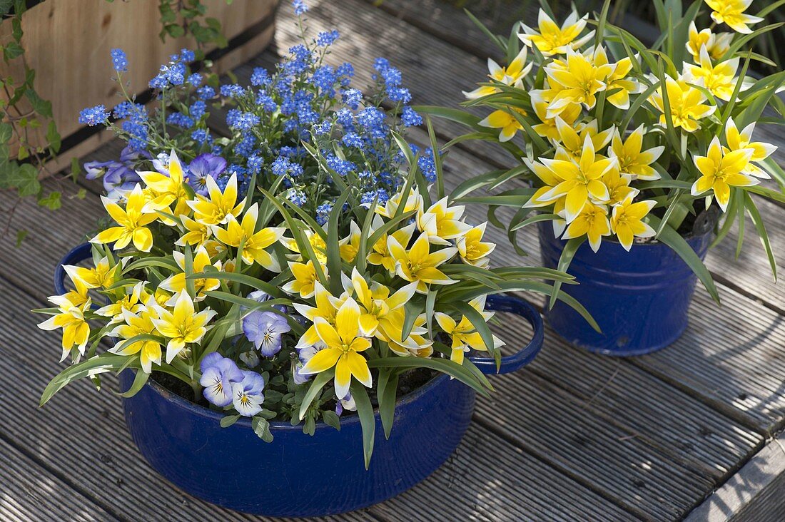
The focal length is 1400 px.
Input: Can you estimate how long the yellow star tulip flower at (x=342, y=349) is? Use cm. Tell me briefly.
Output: Around 7.4 centimeters long.
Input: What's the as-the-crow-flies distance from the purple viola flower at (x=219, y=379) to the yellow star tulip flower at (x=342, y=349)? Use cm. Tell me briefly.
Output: That's roughly 10.0 centimeters.
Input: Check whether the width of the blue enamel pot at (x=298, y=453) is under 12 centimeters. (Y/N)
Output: N
